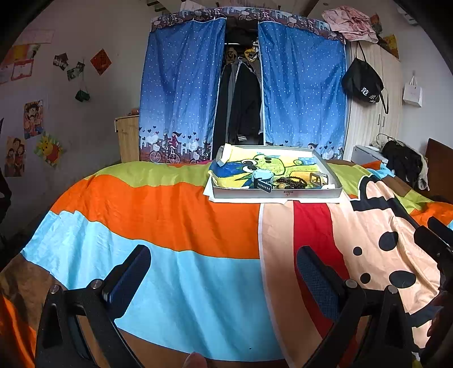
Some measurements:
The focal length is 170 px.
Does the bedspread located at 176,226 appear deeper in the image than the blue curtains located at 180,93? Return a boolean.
False
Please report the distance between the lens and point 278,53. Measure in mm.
The depth is 865 millimeters.
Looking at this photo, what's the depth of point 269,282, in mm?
Close to 294 millimeters.
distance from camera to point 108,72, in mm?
Roughly 1608 millimeters.
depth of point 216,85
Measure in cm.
Roughly 103.9 centimeters from the viewpoint.
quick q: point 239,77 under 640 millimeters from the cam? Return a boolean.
False
